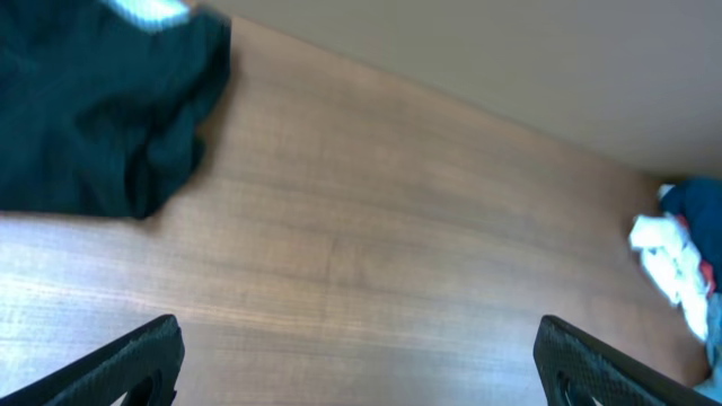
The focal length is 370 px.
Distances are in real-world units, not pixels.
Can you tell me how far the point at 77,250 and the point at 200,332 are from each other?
117mm

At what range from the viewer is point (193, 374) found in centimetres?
28.3

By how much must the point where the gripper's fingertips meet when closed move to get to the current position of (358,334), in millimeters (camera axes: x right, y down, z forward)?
(-2, 91, 255)

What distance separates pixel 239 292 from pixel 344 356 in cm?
11.2

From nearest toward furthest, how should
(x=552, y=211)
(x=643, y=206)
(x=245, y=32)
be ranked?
(x=245, y=32)
(x=552, y=211)
(x=643, y=206)

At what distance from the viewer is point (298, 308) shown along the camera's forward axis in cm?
33.9

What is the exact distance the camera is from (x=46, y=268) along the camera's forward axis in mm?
276

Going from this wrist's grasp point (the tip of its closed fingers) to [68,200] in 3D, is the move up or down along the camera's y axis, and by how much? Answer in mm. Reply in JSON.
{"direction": "up", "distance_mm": 37}

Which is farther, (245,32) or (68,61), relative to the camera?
(245,32)

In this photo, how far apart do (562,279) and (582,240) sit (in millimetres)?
96

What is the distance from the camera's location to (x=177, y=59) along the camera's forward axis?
33.5cm

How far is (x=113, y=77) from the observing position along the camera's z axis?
29.5cm

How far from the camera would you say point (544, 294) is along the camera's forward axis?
47.2cm

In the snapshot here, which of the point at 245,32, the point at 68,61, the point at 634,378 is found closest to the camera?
the point at 634,378

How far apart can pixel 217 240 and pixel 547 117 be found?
1.813 feet

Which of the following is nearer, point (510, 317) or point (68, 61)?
point (68, 61)

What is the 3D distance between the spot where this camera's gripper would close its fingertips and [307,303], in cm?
26.1

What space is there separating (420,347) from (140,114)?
0.334m

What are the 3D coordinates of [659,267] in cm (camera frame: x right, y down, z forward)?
(48.2, 10.3, 58.5)

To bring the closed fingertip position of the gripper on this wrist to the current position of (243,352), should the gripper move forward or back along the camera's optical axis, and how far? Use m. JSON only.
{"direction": "forward", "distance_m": 0.209}

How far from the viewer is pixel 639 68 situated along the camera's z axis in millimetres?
506

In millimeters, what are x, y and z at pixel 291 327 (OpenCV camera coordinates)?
(-63, 111, 329)

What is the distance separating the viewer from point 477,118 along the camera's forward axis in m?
0.590

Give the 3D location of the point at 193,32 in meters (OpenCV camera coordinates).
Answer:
(-0.161, -0.165, 0.349)

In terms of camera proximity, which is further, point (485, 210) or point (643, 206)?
point (643, 206)

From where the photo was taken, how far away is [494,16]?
45.3 centimetres

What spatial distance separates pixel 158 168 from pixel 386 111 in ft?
1.004
